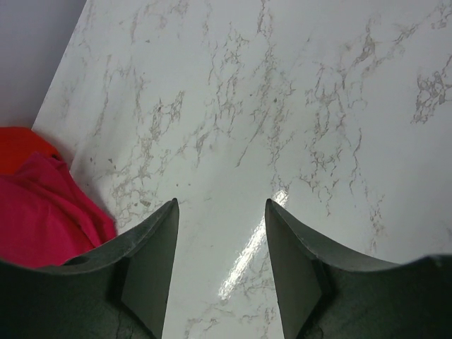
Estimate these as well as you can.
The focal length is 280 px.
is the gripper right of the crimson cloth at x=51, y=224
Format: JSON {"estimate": true}
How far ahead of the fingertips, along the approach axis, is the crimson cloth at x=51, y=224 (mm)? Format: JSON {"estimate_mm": 138}
